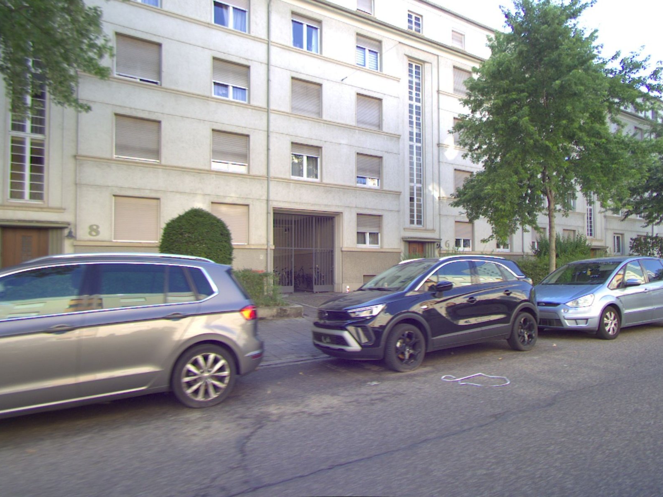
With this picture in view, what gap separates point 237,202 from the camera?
18039mm

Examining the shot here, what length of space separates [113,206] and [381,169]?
41.1 feet

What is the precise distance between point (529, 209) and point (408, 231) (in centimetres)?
682

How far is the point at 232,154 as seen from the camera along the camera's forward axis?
18.1 metres

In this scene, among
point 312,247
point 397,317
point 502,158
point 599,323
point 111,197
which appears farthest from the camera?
point 312,247

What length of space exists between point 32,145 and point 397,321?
1686 centimetres

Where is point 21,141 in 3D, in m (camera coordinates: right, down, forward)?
(-10.83, -3.61, 14.84)

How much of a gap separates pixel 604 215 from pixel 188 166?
103 ft

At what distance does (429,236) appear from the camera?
74.4 feet

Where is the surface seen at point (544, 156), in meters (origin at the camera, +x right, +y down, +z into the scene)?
(6.98, -2.90, 13.06)

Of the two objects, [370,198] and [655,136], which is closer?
[655,136]

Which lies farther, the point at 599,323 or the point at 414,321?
the point at 599,323

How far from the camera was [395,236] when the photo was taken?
71.6 feet

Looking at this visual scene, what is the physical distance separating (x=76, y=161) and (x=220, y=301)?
45.4ft

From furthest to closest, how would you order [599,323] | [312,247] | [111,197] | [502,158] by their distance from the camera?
[312,247] → [111,197] → [502,158] → [599,323]

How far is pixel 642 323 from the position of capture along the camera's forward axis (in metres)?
9.19

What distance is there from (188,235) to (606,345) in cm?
980

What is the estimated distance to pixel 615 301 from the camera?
26.2 feet

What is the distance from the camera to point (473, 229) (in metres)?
24.7

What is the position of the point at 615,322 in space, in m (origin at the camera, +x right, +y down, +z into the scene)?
(5.70, 1.42, 7.94)

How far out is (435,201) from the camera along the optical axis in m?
23.4

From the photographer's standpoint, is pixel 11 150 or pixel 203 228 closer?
pixel 203 228

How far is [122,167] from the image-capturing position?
623 inches
